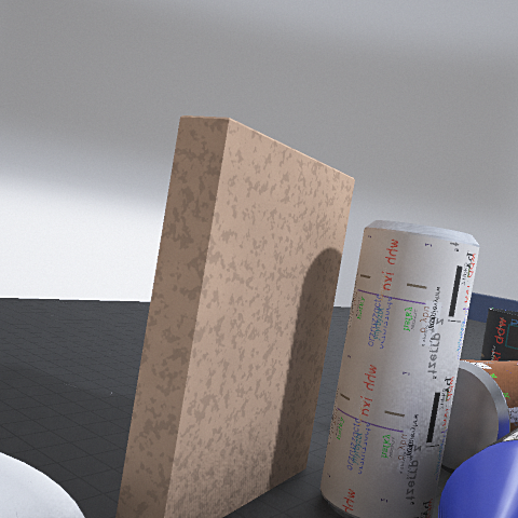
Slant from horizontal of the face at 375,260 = 90 deg
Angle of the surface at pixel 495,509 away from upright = 59 deg
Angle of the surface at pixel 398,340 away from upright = 0 deg
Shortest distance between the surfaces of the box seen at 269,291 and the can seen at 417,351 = 17 mm
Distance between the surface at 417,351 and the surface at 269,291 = 68 mm
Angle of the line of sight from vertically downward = 88 deg
